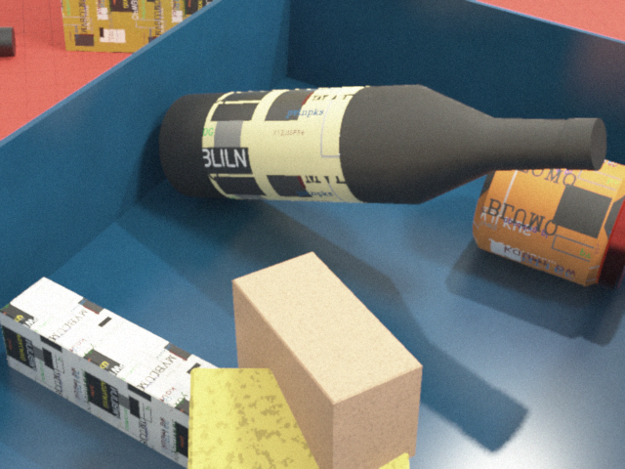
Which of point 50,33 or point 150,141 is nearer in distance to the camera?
point 150,141

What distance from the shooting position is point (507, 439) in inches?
22.21

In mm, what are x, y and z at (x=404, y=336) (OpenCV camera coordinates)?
(60, 66, 626)

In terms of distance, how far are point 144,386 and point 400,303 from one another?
20.3 centimetres

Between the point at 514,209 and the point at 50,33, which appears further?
the point at 50,33

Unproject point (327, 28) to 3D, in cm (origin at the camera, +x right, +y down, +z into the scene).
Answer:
(1.3, -17.6, 83.0)

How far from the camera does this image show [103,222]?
68.5 cm

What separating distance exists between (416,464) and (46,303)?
231mm

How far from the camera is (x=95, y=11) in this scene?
87.3 cm

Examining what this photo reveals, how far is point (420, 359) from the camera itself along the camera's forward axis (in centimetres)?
61.1

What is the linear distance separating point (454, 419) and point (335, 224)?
194mm

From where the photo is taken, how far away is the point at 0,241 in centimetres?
58.9

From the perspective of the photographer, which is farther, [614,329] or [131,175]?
[131,175]

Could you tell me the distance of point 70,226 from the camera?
65.1 cm

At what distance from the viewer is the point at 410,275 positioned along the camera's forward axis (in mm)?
674

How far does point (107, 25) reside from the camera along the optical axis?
0.883 metres

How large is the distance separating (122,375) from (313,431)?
12.7 cm

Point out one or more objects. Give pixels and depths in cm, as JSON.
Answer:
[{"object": "bottle", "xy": [356, 145], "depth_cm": 59.8}]
